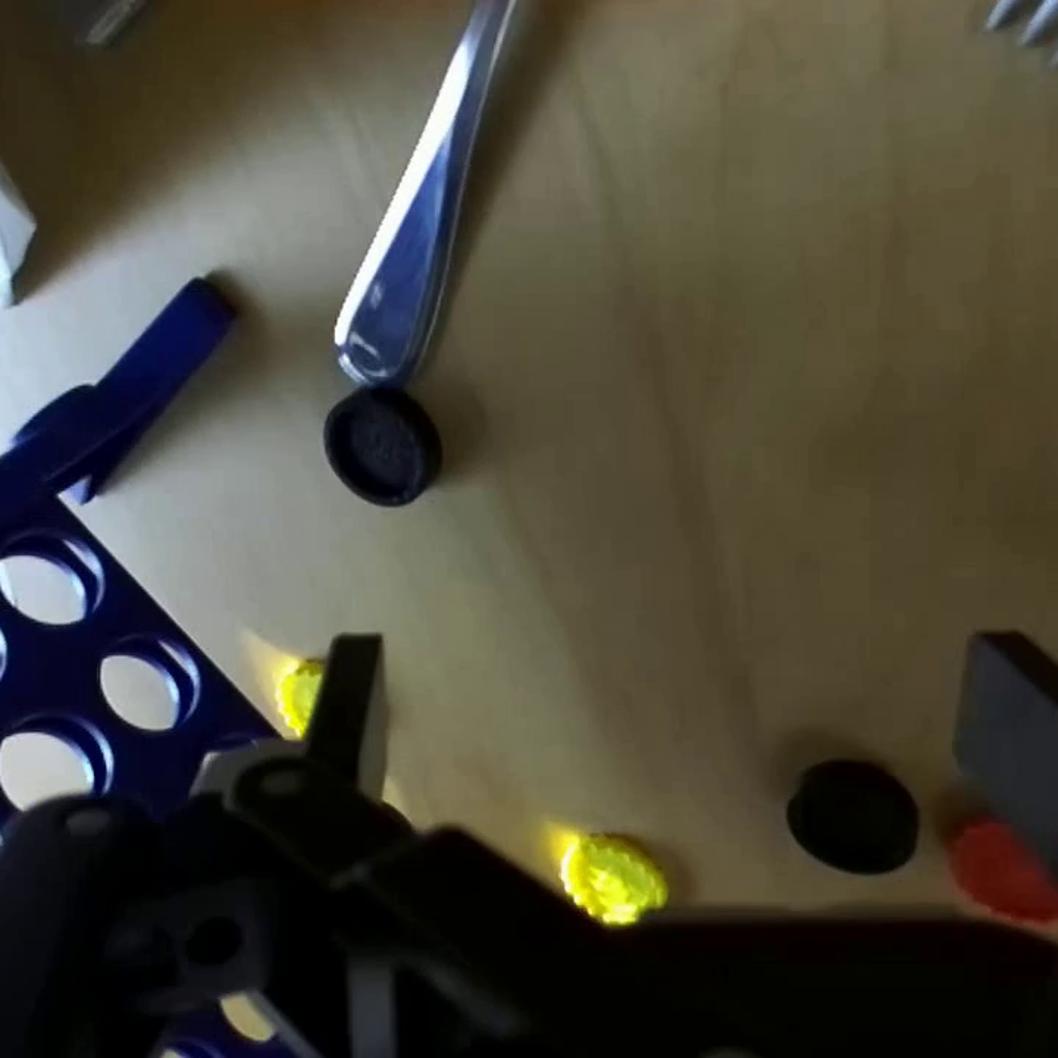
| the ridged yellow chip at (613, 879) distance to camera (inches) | 12.7 |
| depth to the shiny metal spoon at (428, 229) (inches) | 9.4 |
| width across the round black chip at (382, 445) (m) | 0.031 |
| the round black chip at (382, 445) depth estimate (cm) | 27.3 |
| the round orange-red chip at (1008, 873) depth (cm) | 25.5 |
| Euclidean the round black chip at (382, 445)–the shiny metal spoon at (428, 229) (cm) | 5.9 |
